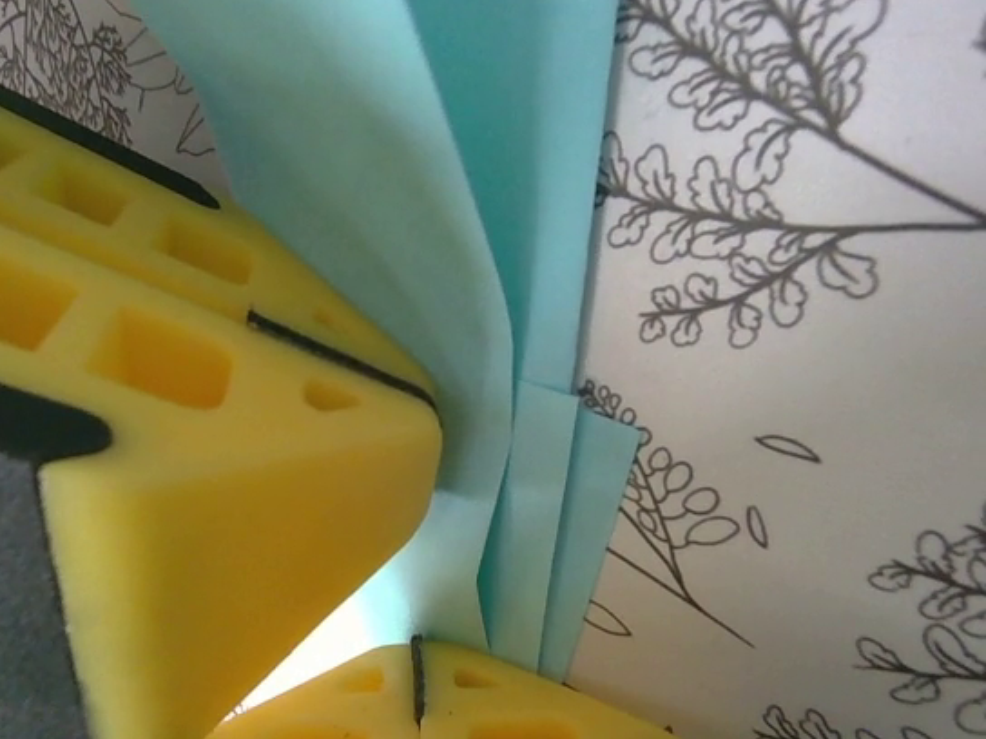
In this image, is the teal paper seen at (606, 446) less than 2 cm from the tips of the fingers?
no

